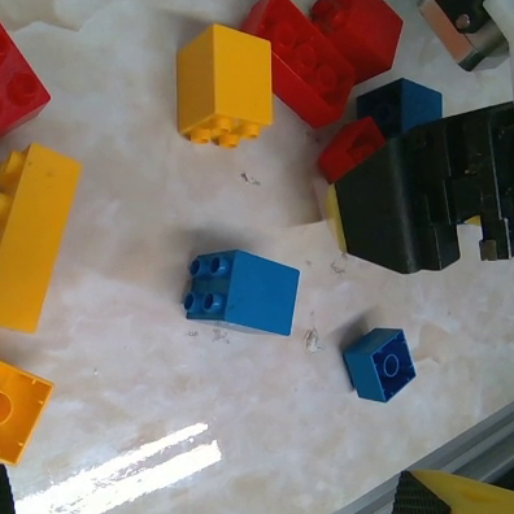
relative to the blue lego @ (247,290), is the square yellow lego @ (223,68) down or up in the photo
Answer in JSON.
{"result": "up"}
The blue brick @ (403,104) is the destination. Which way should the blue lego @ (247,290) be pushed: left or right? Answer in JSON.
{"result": "right"}
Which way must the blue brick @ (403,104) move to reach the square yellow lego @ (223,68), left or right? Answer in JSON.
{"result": "left"}
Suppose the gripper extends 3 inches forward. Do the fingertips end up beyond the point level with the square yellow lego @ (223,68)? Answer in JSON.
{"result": false}
